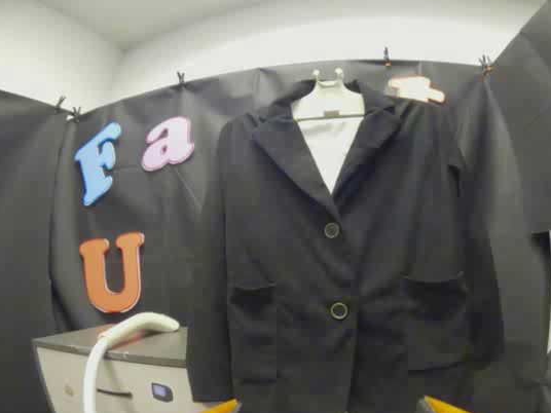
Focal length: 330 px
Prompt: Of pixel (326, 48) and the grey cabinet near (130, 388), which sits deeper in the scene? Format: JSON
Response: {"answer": "pixel (326, 48)"}

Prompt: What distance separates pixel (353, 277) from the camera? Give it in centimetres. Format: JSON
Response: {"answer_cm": 43.7}

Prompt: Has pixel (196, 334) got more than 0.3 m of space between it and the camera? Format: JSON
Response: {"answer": true}

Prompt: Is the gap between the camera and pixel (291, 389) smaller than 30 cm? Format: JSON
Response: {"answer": false}

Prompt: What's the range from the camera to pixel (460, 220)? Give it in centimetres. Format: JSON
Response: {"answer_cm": 44.7}

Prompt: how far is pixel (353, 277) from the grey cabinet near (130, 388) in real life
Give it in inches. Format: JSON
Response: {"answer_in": 18.3}

